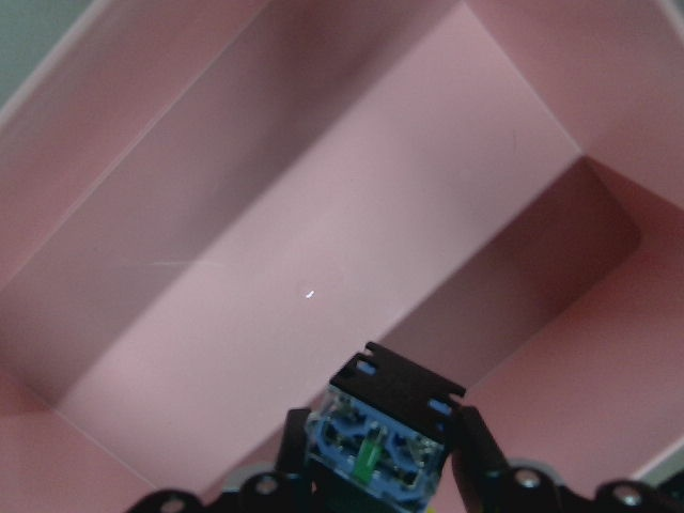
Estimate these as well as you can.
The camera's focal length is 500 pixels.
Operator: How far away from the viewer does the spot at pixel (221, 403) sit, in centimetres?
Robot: approx. 27.6cm
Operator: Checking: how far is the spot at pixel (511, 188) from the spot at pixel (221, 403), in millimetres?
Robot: approx. 194mm
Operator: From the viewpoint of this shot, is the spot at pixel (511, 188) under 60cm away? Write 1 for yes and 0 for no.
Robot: 1
